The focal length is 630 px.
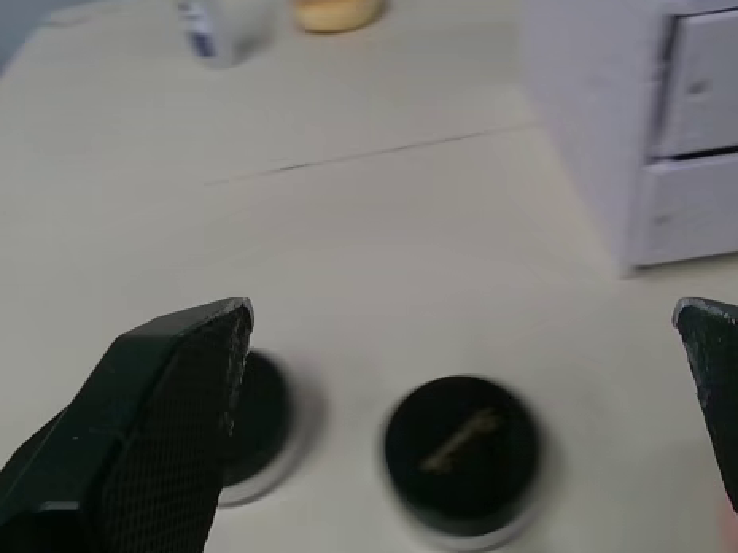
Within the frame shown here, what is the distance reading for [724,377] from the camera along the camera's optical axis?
0.279 feet

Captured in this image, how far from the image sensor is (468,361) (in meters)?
0.260

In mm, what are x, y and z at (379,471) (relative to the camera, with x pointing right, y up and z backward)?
(3, -71, -231)

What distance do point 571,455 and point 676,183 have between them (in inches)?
4.43

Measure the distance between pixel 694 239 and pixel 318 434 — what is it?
0.176m

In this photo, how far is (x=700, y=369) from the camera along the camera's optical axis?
0.092m

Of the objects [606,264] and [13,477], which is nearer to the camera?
[13,477]

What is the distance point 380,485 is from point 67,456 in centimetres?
17.9

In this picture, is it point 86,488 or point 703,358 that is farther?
point 703,358

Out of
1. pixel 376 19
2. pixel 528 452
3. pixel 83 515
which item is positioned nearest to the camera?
pixel 83 515

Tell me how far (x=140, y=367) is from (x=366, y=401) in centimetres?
18.9

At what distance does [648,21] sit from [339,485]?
193mm

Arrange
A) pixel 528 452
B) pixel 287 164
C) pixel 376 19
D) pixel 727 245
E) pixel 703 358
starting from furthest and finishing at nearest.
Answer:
pixel 376 19, pixel 287 164, pixel 727 245, pixel 528 452, pixel 703 358

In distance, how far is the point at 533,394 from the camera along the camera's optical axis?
0.792 ft

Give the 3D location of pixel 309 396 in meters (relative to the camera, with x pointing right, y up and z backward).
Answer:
(-0.025, -0.049, -0.261)

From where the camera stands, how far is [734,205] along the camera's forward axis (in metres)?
0.246

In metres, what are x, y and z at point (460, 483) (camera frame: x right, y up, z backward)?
(0.029, -0.067, -0.201)

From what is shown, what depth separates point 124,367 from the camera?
7.1cm

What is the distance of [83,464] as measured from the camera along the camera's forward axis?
0.060 metres

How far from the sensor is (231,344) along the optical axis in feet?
0.307

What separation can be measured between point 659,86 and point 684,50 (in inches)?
0.56

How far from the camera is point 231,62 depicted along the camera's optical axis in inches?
20.64

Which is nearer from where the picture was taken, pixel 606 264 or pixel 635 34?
pixel 635 34
